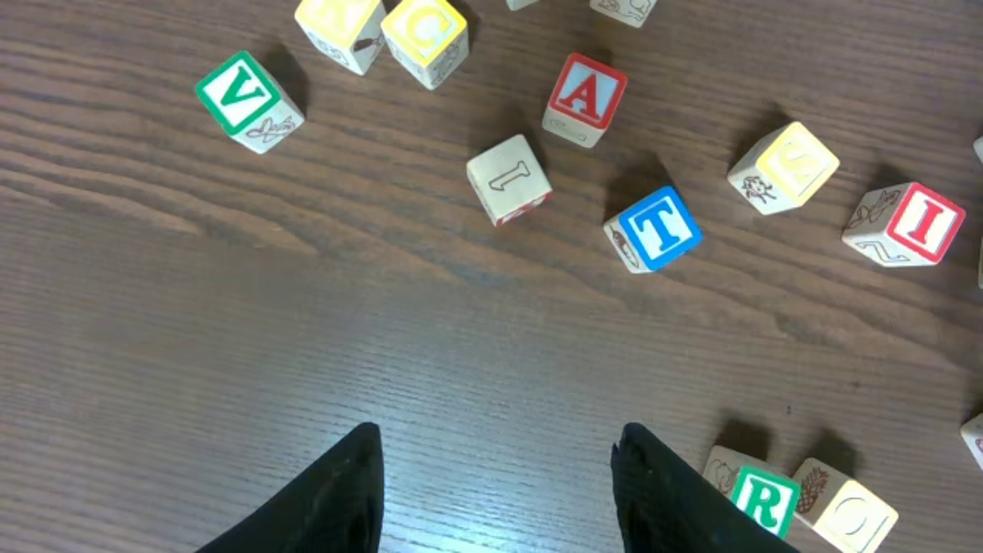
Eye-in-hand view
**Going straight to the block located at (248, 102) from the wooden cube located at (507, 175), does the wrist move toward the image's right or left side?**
Left

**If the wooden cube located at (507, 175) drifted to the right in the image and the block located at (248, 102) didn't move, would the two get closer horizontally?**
No

